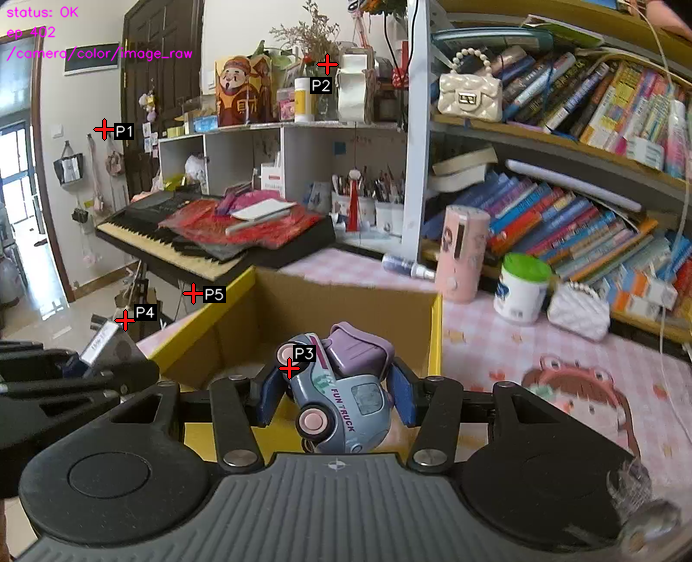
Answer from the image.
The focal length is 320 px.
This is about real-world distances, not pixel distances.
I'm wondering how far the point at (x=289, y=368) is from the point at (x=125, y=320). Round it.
About 60 in
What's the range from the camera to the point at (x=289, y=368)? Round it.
About 4 in
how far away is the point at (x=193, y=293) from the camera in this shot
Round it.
About 54 in
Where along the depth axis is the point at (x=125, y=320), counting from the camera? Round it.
About 51 in
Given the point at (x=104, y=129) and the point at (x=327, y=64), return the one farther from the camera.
The point at (x=104, y=129)
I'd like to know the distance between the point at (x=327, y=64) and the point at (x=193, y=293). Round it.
About 43 in
